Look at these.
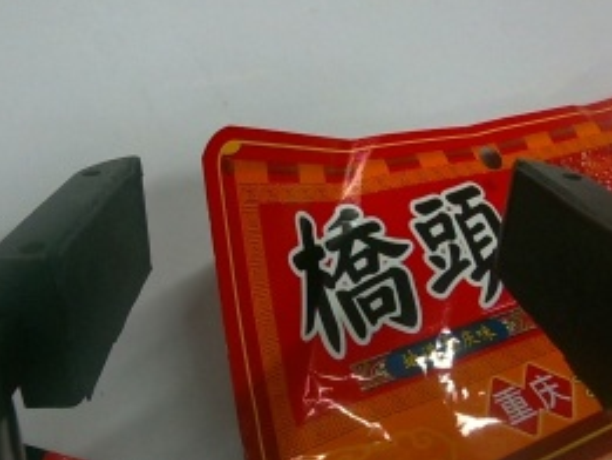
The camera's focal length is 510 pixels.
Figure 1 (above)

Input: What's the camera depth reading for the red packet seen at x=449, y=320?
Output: Roughly 121 mm.
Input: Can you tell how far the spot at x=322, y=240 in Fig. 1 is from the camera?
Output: It's about 119 mm away.
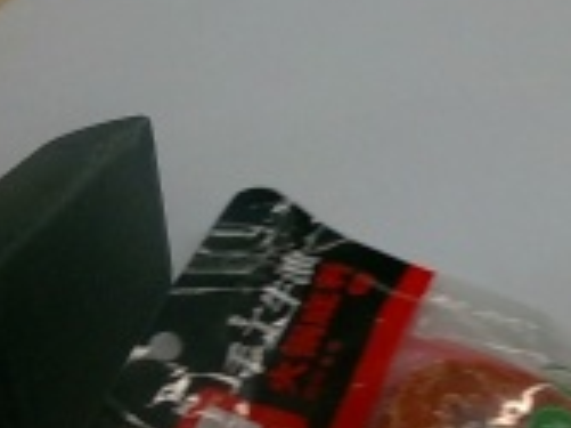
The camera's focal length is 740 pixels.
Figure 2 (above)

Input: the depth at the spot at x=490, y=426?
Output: Depth: 183 mm.
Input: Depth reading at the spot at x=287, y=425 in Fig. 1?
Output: About 100 mm from the camera.
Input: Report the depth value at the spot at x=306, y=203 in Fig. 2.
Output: I'd say 256 mm.
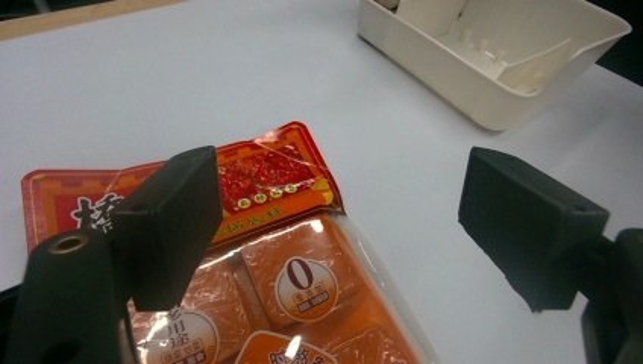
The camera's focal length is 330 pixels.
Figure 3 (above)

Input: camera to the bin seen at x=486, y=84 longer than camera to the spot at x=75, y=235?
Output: Yes
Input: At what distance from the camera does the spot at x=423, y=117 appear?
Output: The camera is 323 mm from the spot at x=423, y=117.
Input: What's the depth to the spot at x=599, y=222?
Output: Somewhere near 70 mm.
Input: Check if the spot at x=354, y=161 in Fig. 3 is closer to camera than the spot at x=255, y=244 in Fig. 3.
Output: No
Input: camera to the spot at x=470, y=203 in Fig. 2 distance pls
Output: Approximately 251 mm.
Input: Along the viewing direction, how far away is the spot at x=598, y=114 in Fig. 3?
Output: Depth: 370 mm.
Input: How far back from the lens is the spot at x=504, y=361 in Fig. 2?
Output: The depth is 202 mm.
